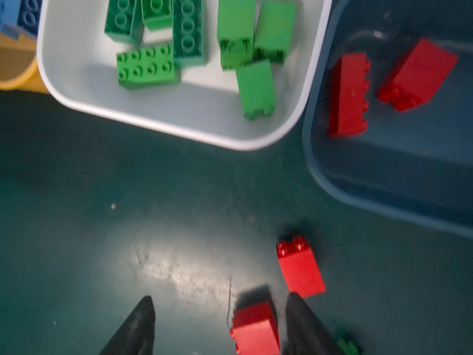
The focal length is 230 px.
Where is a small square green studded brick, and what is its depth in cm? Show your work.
Pixel: (253, 76)
Edges: (239, 93), (274, 86)
Apparent span = √((274 - 239)² + (93 - 86)²) = 36 px
True span ≈ 3.1 cm
Distance from the camera = focal length × true span / apparent span = 230 × 3.1 / 36 = 19.8 cm
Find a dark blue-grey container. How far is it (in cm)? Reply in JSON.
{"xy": [443, 164], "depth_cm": 21.4}
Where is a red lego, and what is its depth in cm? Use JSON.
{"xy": [418, 74], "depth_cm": 18.7}
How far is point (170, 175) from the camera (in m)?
0.27
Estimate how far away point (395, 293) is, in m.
0.23
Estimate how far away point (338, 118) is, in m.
0.20
